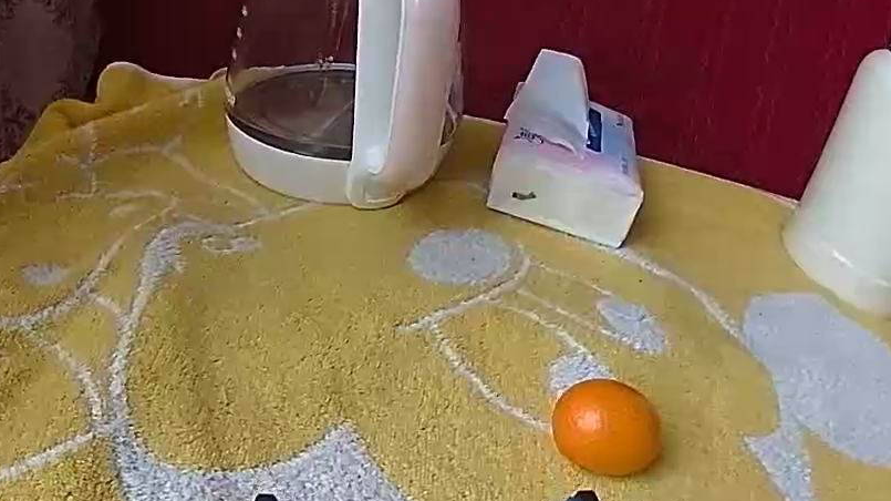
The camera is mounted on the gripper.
Q1. Is the orange at (607, 426) more than 100 millimetres wide?
(A) Yes
(B) No
A1. B

Q2. Select right or left: where is the yellow towel at (114, 340) relative to the orange at (607, 426) in the photo?
(A) right
(B) left
A2. B

Q3. Please state whether the yellow towel at (114, 340) is down or up from the orange at (607, 426) in the image frame.
(A) down
(B) up
A3. B

